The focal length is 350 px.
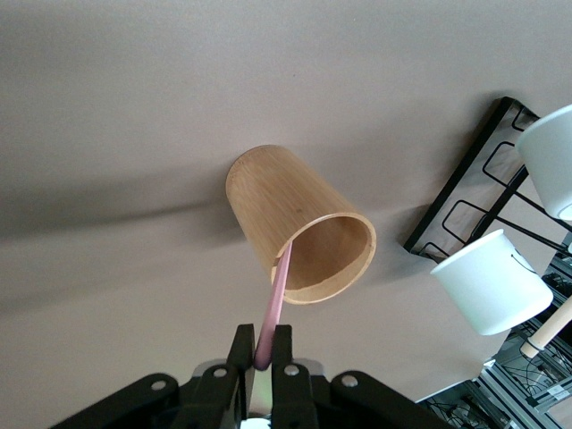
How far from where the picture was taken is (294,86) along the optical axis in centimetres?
30.2

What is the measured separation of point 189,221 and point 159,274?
6.7 centimetres

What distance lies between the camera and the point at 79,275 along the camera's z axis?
0.314 metres

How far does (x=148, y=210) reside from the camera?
0.308m

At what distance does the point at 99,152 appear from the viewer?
10.54 inches

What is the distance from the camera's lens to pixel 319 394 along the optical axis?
0.111 meters

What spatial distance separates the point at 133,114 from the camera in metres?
0.263

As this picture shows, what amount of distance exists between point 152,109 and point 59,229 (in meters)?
0.128

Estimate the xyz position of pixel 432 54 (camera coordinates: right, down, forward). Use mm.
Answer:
(143, -160, 339)

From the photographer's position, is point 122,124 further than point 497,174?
No

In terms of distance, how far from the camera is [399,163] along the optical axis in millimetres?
397

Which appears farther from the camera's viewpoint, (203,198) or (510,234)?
(510,234)

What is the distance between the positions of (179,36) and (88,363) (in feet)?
1.126

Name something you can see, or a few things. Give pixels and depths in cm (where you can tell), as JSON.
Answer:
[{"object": "brown cup", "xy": [299, 224], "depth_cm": 22.6}, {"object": "wire rack", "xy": [487, 201]}, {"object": "chopstick", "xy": [275, 305], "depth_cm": 17.3}]

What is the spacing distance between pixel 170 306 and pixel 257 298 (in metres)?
0.103

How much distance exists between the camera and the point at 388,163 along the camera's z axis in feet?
1.284

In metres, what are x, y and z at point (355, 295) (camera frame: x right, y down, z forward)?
(0.097, 0.115, 0.499)
